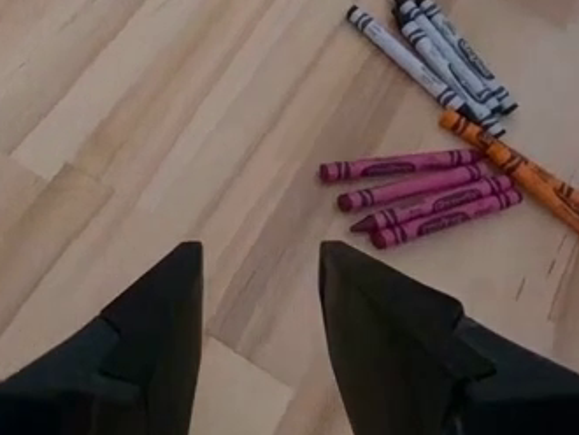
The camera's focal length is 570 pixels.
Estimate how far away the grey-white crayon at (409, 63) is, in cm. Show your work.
Actual span ≈ 8.1 cm
Endpoints: (350, 9), (460, 109)
Span in the image = √((460 − 350)² + (109 − 9)²) = 149 px
Distance from the camera = focal length × actual span ÷ span in the image = 570 × 8.1 ÷ 149 = 31.0 cm
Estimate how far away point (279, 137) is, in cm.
28.2
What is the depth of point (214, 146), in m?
0.275
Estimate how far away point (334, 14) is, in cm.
32.1
